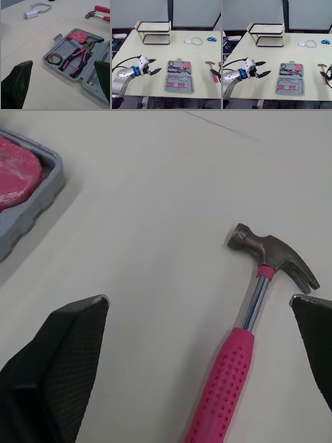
Which is nearer in depth, the hammer located at column 267, row 252 or point column 311, row 349? Answer: point column 311, row 349
Which is nearer in depth, point column 70, row 424 or point column 180, row 226? Answer: point column 70, row 424
Which is nearer in depth, point column 151, row 235 or point column 234, row 334? Answer: point column 234, row 334
Looking at this photo, what's the depth of point column 65, row 272 in meters? Answer: 0.192
So how far away from us is point column 235, row 251 in this picture in meters? Answer: 0.208
